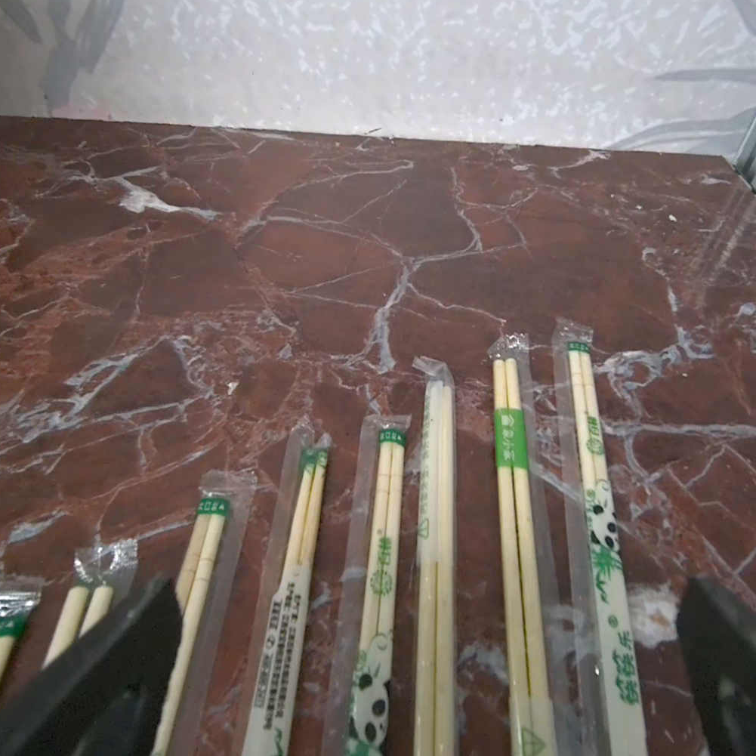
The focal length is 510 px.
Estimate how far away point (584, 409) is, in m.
0.23
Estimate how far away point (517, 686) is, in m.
0.16
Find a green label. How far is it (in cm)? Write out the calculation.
Location: (510, 428)
Endpoints: (510, 408), (512, 466)
Size in the image = sqrt((512 - 510)^2 + (466 - 408)^2) = 58 px
Real size: about 2.4 cm
Depth = focal length * real size / size in the image = 510 * 2.4 / 58 = 21.1 cm
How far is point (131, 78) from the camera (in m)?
0.41
